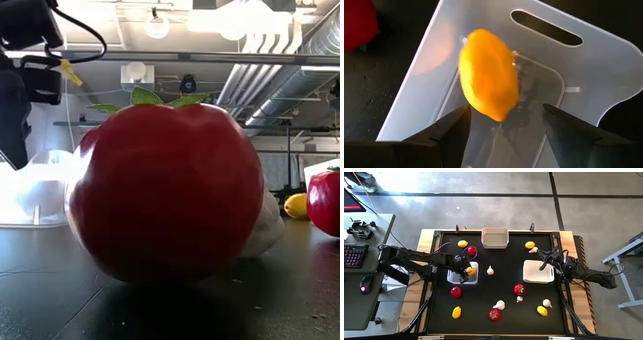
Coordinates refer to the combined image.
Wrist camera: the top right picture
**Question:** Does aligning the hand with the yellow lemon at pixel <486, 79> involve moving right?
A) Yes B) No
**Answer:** B

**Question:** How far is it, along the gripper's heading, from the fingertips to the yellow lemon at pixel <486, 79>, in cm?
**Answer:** 1.1 centimetres

